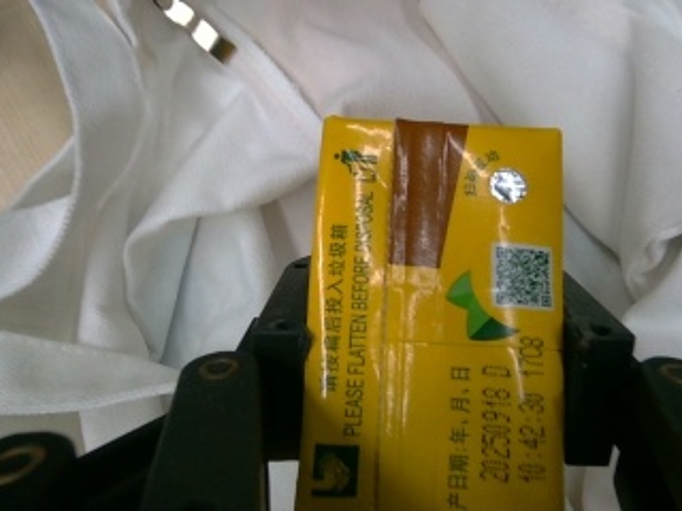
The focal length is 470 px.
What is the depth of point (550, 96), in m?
0.170
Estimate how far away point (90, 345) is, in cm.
14.4
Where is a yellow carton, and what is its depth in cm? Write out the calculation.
Location: (433, 407)
Opposite edges: (310, 314), (561, 314)
Span in pixels = 561 - 310 = 251 px
Actual span ≈ 4.0 cm
Distance = focal length · actual span / span in pixels = 470 · 4.0 / 251 = 7.5 cm
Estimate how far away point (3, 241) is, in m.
0.128
